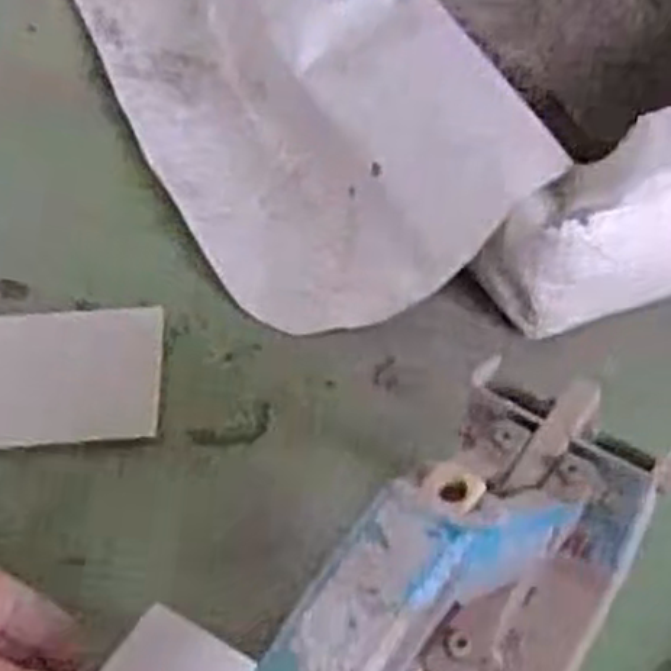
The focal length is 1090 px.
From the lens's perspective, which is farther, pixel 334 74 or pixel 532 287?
pixel 334 74

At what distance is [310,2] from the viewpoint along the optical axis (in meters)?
0.83

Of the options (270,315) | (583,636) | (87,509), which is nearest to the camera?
(583,636)

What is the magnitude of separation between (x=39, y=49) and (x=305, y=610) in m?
0.71

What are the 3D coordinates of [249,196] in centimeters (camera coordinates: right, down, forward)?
(-6.0, -10.1, 80.5)

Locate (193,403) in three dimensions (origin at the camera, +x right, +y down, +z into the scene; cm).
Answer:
(-8.7, 4.3, 69.4)

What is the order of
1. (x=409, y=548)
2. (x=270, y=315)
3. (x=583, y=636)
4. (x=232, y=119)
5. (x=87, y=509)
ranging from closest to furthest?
(x=409, y=548)
(x=583, y=636)
(x=87, y=509)
(x=270, y=315)
(x=232, y=119)

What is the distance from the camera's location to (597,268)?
2.196ft

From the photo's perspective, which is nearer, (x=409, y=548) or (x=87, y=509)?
(x=409, y=548)

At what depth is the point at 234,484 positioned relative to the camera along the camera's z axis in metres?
0.66

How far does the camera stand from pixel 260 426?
682mm

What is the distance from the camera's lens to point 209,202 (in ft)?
2.67

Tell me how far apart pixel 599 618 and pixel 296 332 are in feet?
0.92

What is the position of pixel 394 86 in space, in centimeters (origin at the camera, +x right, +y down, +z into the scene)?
(4.3, -17.7, 77.8)

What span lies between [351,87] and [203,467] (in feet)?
0.99

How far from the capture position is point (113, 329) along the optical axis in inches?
28.46

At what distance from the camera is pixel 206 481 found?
0.66 meters

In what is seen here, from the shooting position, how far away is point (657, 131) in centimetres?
69.1

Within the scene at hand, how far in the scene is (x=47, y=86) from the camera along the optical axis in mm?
904

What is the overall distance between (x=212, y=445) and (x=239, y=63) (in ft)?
1.08

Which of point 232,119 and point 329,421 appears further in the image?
point 232,119

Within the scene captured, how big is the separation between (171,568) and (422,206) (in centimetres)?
28.2

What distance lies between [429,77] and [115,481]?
348 mm
